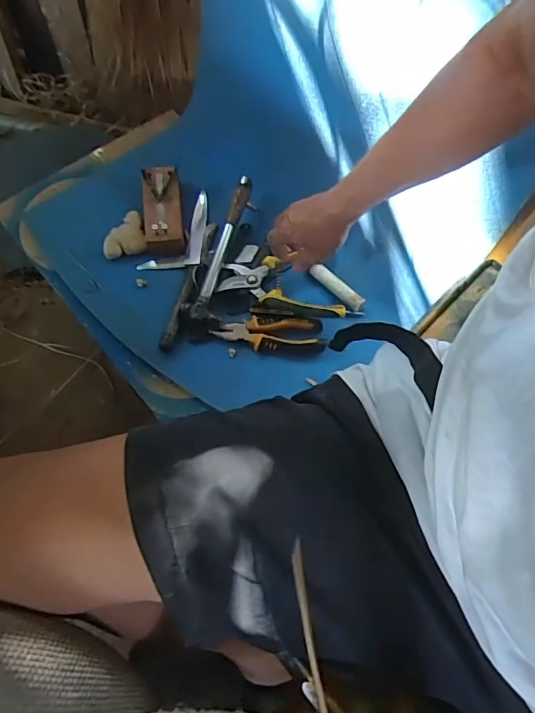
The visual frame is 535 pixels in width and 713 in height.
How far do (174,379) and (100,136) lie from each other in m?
0.684

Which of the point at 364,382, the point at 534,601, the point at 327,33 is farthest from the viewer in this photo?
the point at 327,33

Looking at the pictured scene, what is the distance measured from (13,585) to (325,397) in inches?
10.38

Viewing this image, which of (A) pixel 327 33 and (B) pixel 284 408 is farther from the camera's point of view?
(A) pixel 327 33

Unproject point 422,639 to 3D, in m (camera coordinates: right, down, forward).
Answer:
(0.104, 0.188, 0.333)

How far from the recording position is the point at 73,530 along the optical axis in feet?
1.153

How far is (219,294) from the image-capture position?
696mm

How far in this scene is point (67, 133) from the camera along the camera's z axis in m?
1.075

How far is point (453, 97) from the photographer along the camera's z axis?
363 millimetres

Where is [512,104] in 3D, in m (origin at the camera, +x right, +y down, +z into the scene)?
(0.177, -0.182, 0.339)

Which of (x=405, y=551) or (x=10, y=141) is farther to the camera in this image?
(x=10, y=141)

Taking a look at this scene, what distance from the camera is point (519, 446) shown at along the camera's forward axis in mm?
231

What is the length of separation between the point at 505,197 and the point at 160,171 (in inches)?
19.46

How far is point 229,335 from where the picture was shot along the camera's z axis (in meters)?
0.695

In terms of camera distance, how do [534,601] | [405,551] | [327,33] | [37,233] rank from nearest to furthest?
[534,601]
[405,551]
[327,33]
[37,233]

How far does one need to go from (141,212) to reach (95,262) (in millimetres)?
103

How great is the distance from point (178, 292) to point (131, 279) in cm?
7.5

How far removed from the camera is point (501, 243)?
1.779 feet

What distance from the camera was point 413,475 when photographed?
0.335m

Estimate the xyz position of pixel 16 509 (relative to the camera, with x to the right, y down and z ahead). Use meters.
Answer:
(-0.174, 0.105, 0.353)

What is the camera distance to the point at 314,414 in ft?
1.295

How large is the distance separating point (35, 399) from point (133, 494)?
57.0cm

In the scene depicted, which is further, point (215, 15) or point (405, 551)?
point (215, 15)
